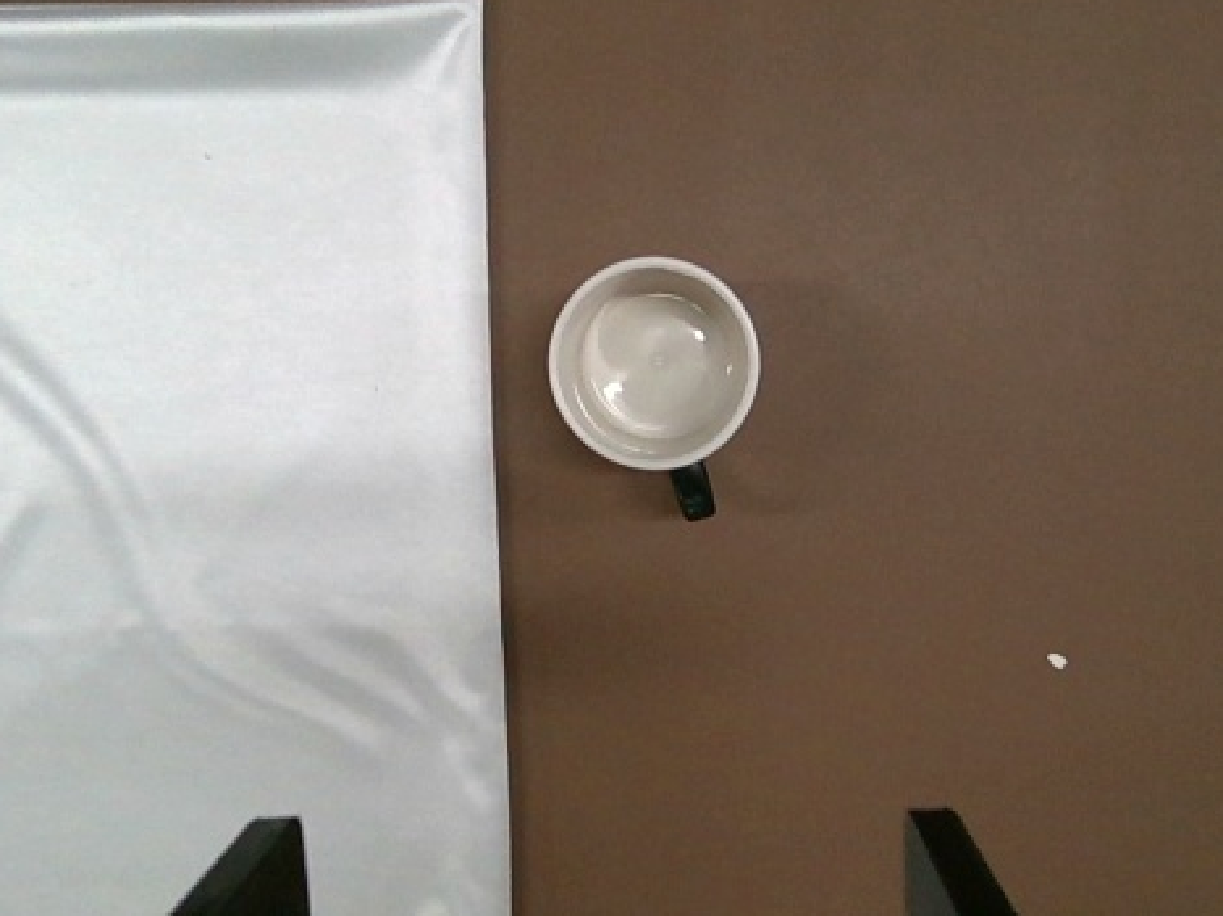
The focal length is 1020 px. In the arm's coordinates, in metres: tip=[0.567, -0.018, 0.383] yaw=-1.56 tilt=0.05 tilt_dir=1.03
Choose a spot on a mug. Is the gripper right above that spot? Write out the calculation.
Mug: at (654, 355)
Spot straight below the gripper: (677, 506)
Error right in the picture ~ -0.010 m
Error up in the picture ~ 0.079 m
Picture right, in the arm's axes = (cos(yaw), sin(yaw)) = (cos(-1.56), sin(-1.56)) = (0.011, -1.000)
Picture up, in the arm's axes = (-sin(yaw), cos(yaw)) = (1.000, 0.011)
Move = error right * picture right + error up * picture up = -0.010 * (0.011, -1.000) + 0.079 * (1.000, 0.011) = (0.079, 0.011) m
Goal = tip + move = (0.567, -0.018) + (0.079, 0.011) = (0.646, -0.007) m
Length of the move = sqrt(0.079**2 + 0.011**2) = 0.080 m
Lined up (within 0.02 m)? 0.080 >= 0.02, so no
